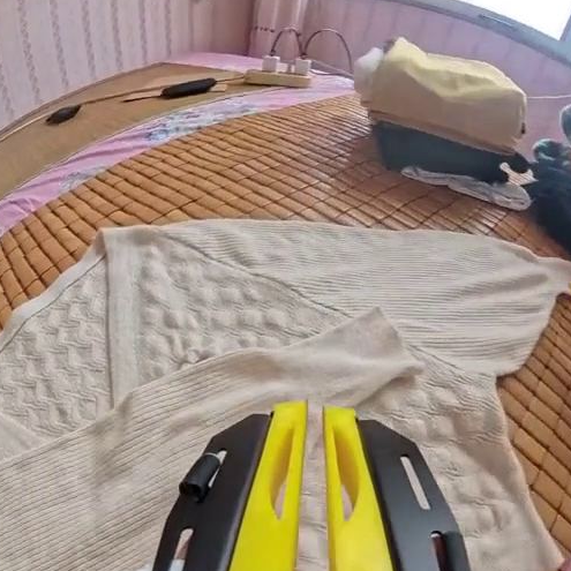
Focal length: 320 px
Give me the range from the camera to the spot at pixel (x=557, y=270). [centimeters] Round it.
43

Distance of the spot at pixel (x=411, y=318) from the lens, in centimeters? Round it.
32

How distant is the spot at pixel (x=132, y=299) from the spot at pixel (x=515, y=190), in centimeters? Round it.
67

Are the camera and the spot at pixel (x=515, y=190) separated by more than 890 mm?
nope

